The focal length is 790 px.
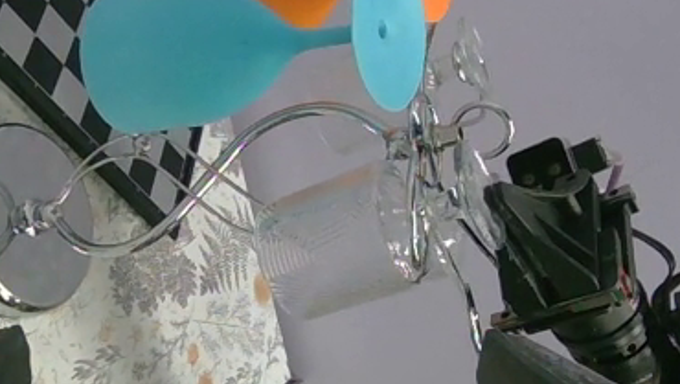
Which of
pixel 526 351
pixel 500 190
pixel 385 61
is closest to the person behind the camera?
pixel 526 351

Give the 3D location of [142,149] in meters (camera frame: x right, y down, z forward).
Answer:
(-0.183, -0.038, 0.718)

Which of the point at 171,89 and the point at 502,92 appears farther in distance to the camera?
the point at 502,92

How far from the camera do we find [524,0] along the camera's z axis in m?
0.837

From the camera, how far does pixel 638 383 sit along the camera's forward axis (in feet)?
1.598

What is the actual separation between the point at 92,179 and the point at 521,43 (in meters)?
0.456

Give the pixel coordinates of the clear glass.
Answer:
(339, 241)

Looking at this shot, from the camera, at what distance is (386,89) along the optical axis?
38.1 cm

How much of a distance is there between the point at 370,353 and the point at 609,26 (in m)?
0.452

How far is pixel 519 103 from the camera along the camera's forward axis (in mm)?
857

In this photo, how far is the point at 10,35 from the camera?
0.581m

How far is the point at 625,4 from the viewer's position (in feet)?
2.654

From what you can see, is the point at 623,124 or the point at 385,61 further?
the point at 623,124

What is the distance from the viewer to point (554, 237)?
17.25 inches

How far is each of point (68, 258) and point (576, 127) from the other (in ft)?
1.724

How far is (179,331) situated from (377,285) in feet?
1.369

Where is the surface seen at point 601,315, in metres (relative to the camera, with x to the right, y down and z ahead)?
(0.148, 0.071, 0.461)

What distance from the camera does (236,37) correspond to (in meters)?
0.404
